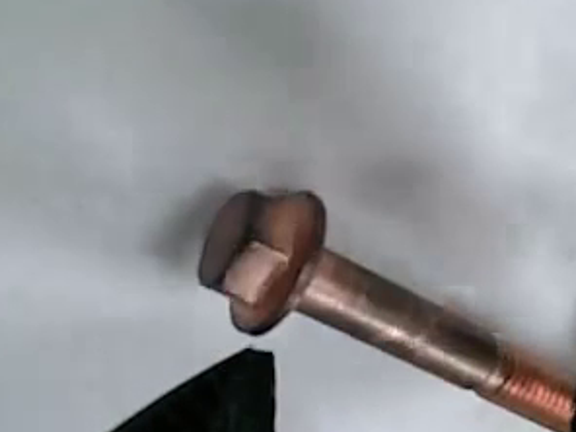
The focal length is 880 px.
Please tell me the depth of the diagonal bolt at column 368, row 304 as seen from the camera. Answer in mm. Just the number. 124
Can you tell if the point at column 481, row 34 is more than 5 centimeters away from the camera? yes
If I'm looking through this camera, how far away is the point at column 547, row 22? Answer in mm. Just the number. 109
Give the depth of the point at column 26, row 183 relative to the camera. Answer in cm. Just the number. 12.6
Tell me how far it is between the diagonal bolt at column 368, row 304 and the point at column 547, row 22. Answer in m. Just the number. 0.045
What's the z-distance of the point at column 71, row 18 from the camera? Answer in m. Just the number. 0.111
